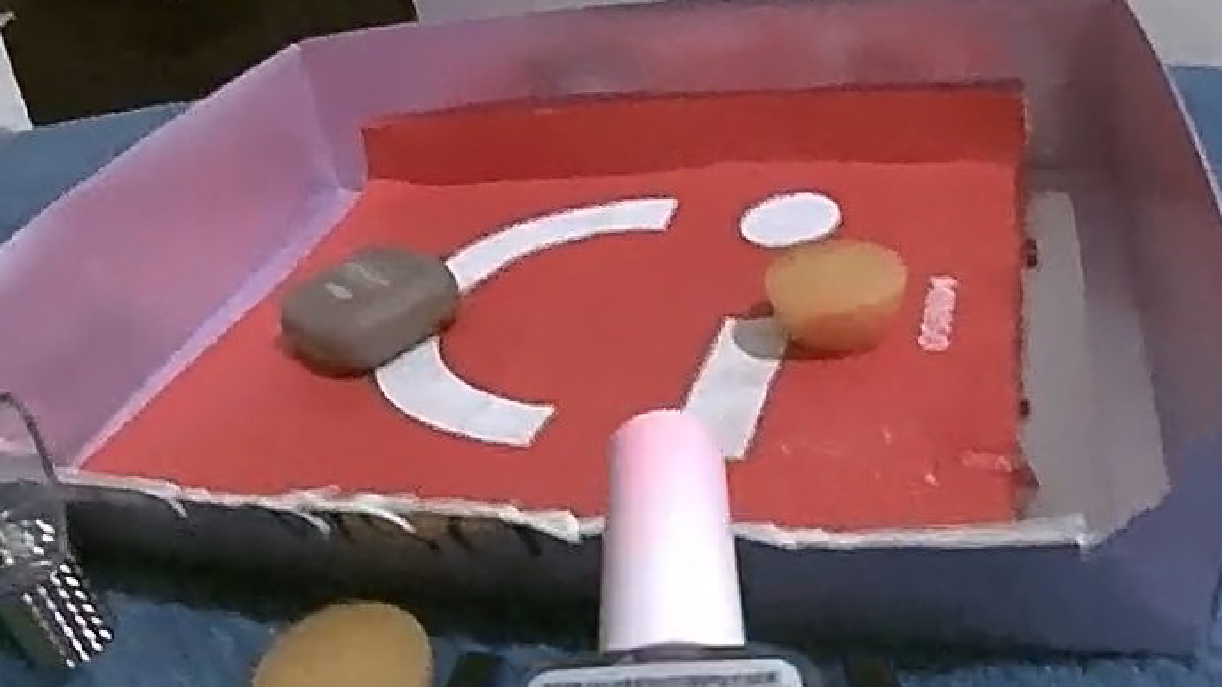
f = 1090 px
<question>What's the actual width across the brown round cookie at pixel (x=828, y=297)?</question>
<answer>Probably around 1.4 in.</answer>
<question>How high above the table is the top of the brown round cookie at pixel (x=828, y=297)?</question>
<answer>It reaches 0.7 in.</answer>
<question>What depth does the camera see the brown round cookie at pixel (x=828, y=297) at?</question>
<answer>The brown round cookie at pixel (x=828, y=297) sits about 11.1 in away.</answer>
